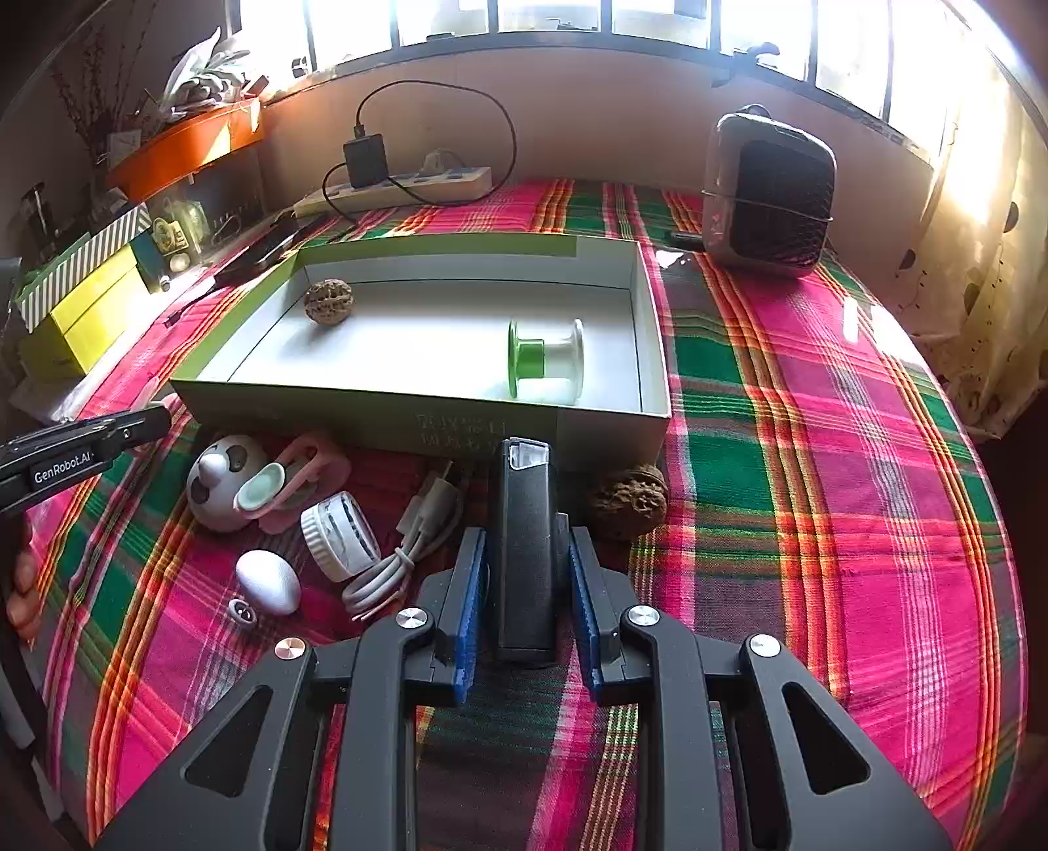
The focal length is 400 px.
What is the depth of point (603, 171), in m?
0.439
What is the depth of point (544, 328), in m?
0.214
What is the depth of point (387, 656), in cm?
6.5
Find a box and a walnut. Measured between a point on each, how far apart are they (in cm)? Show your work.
Box: pixel (412, 374), depth ~ 19.4 cm
Walnut: pixel (627, 501), depth ~ 12.0 cm
Offset in the image plane ~ 10.1 cm
Depth offset = 19.4 - 12.0 = 7.4 cm
Total distance = sqrt(offset in the image plane**2 + depth offset**2) = sqrt(10.1**2 + 7.4**2) = 12.5 cm
